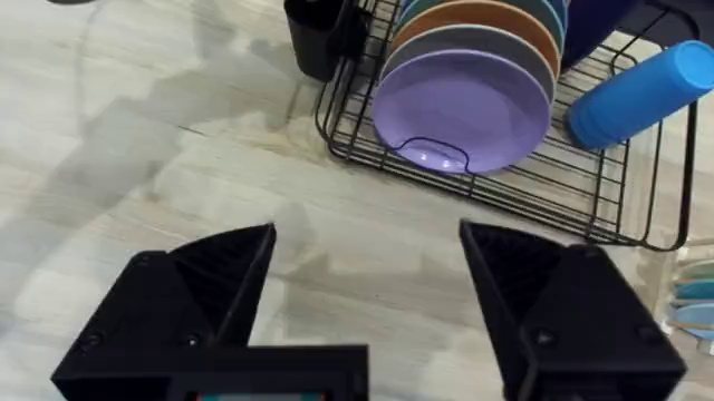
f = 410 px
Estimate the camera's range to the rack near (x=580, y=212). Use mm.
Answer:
509
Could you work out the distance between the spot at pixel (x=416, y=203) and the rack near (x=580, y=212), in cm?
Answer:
21
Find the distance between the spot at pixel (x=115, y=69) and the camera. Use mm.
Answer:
464
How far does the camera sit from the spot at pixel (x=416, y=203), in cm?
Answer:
48
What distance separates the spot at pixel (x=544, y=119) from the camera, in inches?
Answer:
15
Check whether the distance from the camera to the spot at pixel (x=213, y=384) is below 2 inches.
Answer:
nope
